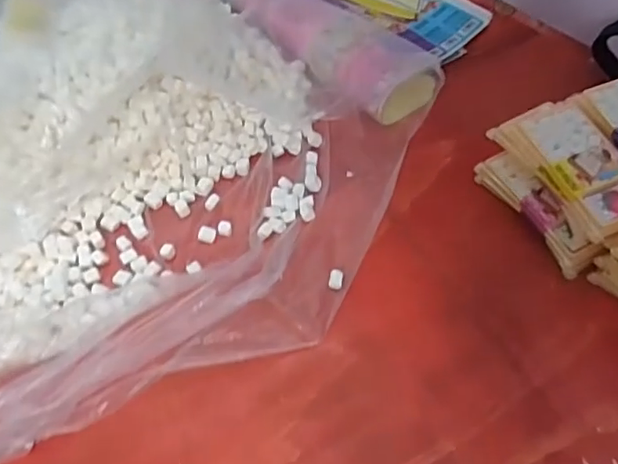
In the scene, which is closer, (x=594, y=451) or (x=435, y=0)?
(x=594, y=451)

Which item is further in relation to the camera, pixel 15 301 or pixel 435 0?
pixel 435 0

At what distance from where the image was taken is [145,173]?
542mm

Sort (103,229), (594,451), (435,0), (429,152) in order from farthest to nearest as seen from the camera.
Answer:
(435,0) → (429,152) → (103,229) → (594,451)

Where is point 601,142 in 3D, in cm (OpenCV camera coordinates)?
(27.3, -8.3, 50.2)

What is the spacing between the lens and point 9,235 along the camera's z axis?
0.497m

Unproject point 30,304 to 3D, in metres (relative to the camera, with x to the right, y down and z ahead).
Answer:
(-0.239, 0.063, 0.475)

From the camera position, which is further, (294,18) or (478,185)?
(294,18)

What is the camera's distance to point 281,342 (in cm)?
46.6

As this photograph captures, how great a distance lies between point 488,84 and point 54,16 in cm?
46.3

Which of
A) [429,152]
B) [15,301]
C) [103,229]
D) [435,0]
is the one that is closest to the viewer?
[15,301]

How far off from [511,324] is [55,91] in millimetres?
470

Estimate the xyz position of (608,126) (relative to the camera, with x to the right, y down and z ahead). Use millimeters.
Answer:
(287, -100, 515)

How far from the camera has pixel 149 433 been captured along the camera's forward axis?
16.93 inches

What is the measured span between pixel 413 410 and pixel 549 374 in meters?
0.123

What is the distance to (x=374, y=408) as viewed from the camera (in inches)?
17.54

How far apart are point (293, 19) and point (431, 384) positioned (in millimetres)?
425

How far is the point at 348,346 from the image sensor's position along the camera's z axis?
469 millimetres

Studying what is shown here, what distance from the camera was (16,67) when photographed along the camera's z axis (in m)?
0.500

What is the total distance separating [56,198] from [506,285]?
1.359 feet

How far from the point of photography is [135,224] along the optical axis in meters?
0.527

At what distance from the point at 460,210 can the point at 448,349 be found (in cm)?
14.7

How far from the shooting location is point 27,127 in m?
0.511
